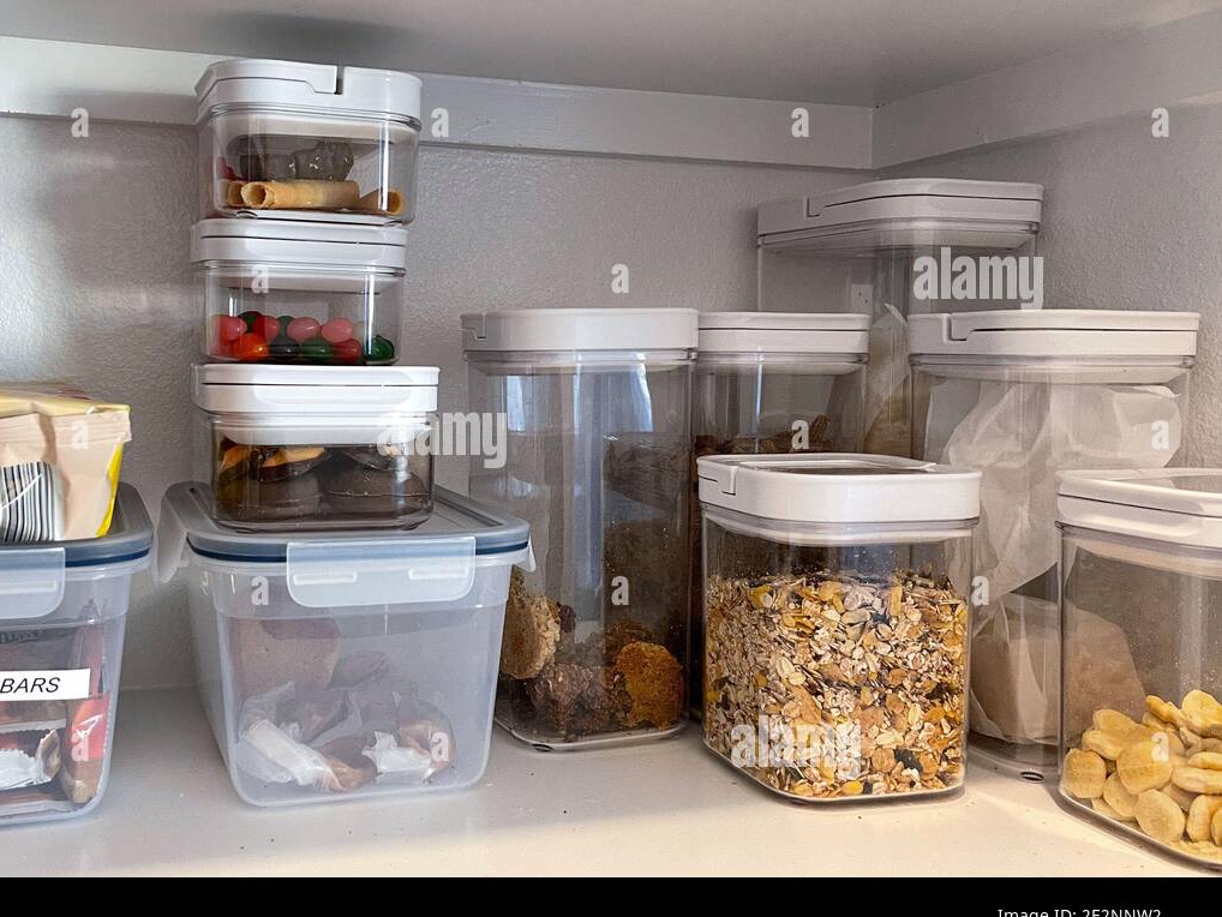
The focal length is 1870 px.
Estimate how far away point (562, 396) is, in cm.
92.0
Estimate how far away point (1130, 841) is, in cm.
81.3
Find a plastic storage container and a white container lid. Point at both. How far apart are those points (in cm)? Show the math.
Plastic storage container: at (1020, 451), depth: about 90.2 cm
White container lid: at (1055, 331), depth: about 88.2 cm
Gap in the image plane: about 5.7 cm
Depth gap = 90.2 - 88.2 = 2.0 cm
Total distance = sqrt(gap in the image plane^2 + depth gap^2) = sqrt(5.7^2 + 2.0^2) = 6.0 cm
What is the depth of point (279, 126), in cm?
89.3
